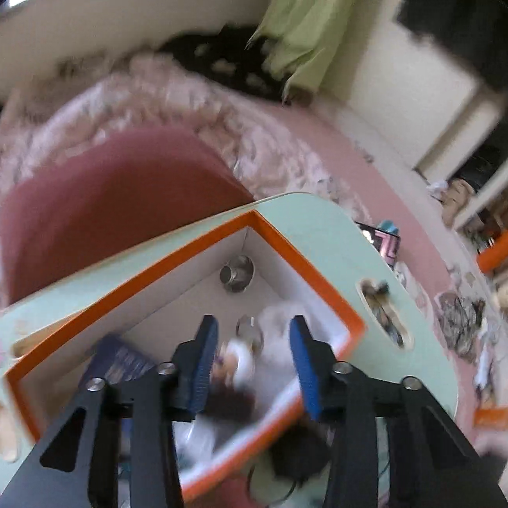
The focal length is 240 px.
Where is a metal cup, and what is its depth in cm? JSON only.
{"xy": [236, 274], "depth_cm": 22.0}
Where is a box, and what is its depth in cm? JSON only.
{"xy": [159, 266], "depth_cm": 15.4}
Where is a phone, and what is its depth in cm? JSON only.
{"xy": [382, 242], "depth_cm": 47.7}
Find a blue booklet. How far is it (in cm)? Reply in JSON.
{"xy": [120, 360], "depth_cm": 15.3}
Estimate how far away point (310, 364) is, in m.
0.080
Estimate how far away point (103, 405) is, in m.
0.054
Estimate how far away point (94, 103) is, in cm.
32.9
